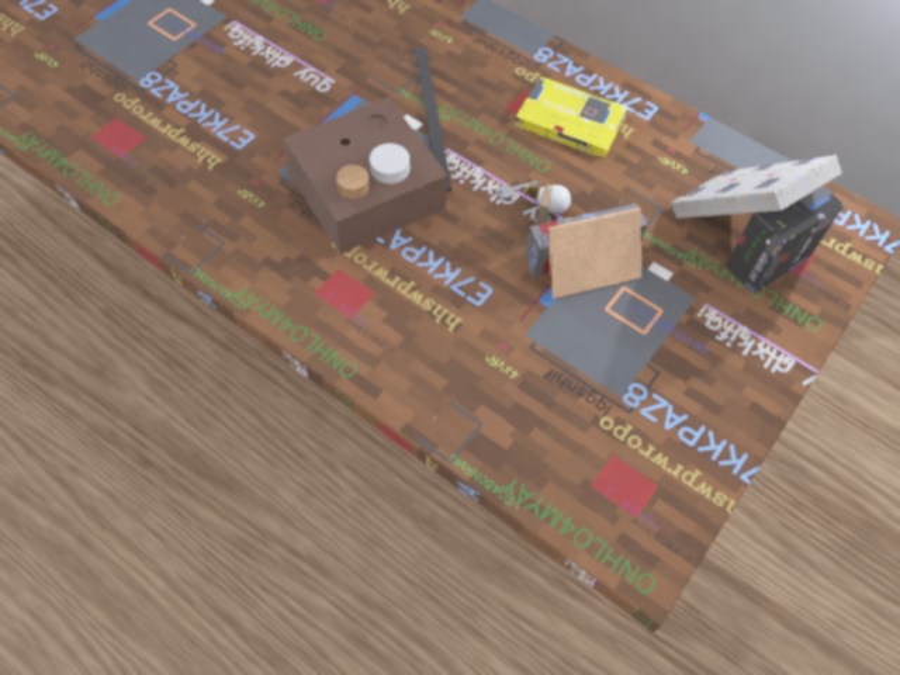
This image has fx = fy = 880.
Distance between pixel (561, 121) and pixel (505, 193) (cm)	12.8 cm
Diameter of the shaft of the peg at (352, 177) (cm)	3.5 cm
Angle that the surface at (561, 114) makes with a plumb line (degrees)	90°
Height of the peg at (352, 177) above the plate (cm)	1.5 cm
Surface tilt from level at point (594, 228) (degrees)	59°
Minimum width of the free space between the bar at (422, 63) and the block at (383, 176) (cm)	0.6 cm
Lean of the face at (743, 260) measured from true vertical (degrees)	0°
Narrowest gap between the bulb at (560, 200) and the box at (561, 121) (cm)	8.5 cm
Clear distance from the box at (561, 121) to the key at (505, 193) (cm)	7.4 cm
